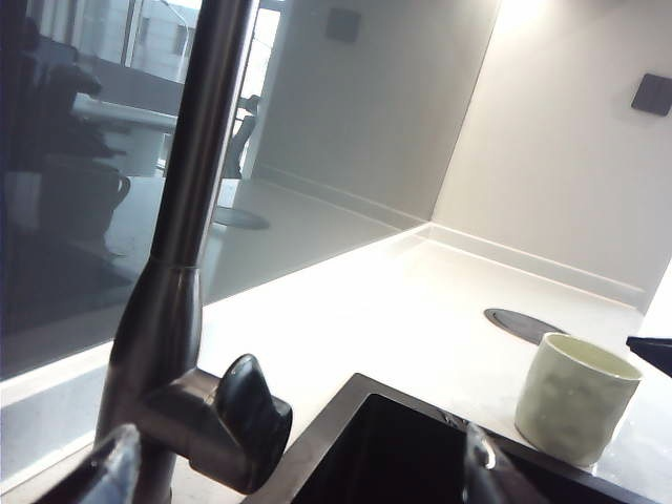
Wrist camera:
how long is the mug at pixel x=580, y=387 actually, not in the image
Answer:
Approximately 11.6 centimetres.
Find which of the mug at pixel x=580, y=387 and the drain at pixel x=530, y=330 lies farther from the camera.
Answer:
The drain.
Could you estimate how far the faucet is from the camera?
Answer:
Approximately 16.3 centimetres.
